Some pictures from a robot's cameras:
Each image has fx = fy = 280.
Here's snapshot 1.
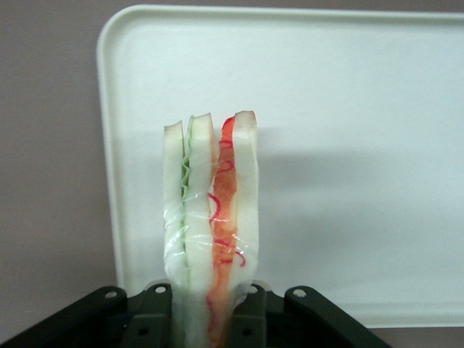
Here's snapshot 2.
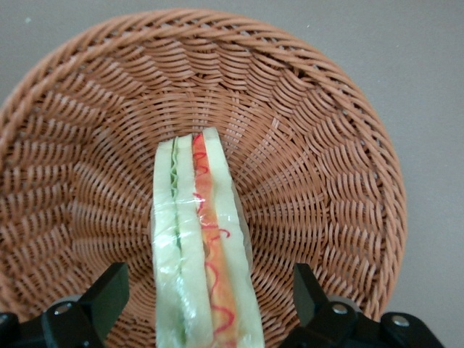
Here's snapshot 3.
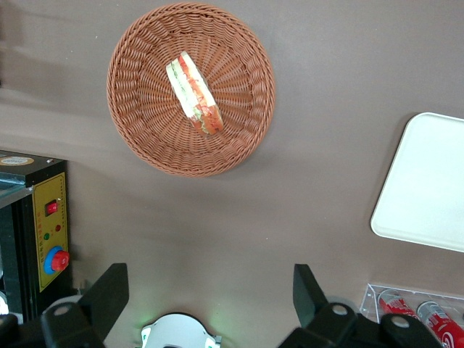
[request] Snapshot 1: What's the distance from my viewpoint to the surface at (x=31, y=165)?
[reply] 22.5 cm.
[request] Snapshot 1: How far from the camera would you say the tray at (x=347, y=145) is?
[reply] 22.8 cm.
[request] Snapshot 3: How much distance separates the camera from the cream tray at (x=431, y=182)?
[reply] 56.6 cm.
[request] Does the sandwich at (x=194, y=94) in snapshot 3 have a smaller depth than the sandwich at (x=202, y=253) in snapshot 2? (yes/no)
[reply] No.
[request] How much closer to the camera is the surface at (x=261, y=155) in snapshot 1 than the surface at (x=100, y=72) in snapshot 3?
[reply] 30.8 cm.
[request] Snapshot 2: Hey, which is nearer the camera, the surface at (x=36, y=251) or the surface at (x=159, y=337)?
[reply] The surface at (x=159, y=337).
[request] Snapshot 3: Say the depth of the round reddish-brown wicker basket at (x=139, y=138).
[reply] 53.1 cm.
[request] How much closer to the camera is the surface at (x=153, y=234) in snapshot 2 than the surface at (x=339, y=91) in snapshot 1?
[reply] 5.6 cm.
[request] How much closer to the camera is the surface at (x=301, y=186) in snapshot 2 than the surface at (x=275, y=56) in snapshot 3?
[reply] 28.4 cm.
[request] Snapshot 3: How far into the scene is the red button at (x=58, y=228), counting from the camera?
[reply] 58.9 cm.
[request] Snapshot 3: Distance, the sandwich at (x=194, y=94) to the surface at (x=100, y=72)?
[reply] 22.9 cm.
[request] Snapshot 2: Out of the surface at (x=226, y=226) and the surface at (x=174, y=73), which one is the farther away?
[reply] The surface at (x=174, y=73).
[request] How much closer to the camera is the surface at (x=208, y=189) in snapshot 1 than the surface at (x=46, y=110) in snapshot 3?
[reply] 45.9 cm.
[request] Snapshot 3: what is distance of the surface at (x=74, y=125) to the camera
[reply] 56.7 cm.
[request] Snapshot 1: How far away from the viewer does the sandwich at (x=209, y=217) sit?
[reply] 10.0 cm.
